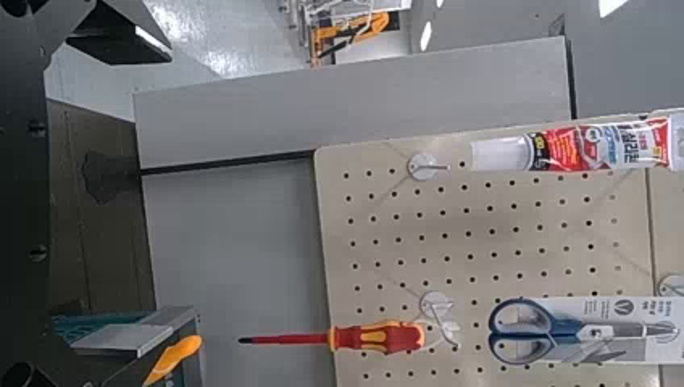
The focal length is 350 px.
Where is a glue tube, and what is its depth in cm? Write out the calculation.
Position in the image: (638, 144)
Endpoints: (577, 126), (577, 169)
Size in pixels = 169 - 126 = 43 px
Real size ≈ 4.1 cm
Depth = focal length × real size / size in pixels = 350 × 4.1 / 43 = 33.4 cm
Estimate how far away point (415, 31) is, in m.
2.81
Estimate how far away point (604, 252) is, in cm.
42.2
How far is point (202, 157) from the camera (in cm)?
48.8
